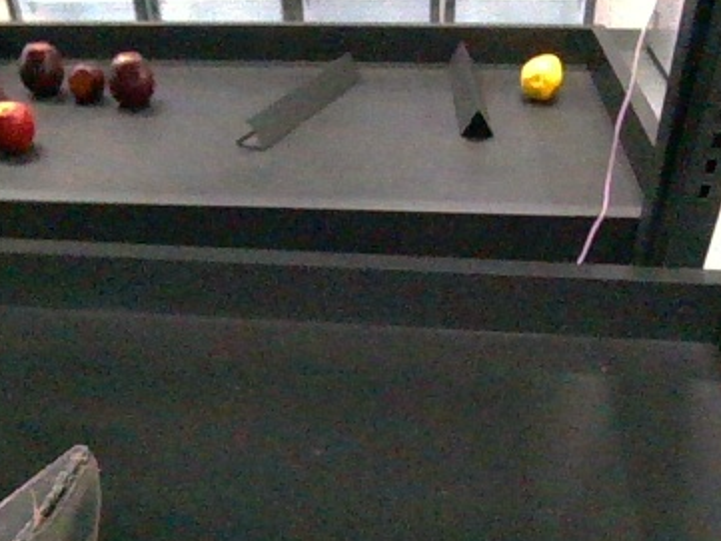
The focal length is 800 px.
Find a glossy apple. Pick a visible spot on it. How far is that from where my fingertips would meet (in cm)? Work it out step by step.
Where the fingertips would meet: at (422, 481), depth ≈ 10.0 cm
Glossy apple: at (6, 122), depth ≈ 117.0 cm
Forward = object depth - fingertip depth = 117.0 - 10.0 = 107.0 cm
Right of the fingertips ≈ -53.0 cm
Down from the fingertips ≈ -29.0 cm
Straight-line distance = √(forward² + right² + down²) = √(107.0² + (-53.0)² + (-29.0)²) = 122.9 cm
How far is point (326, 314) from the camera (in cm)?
81.7
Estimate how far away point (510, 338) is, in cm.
80.0
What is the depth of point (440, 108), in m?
1.306
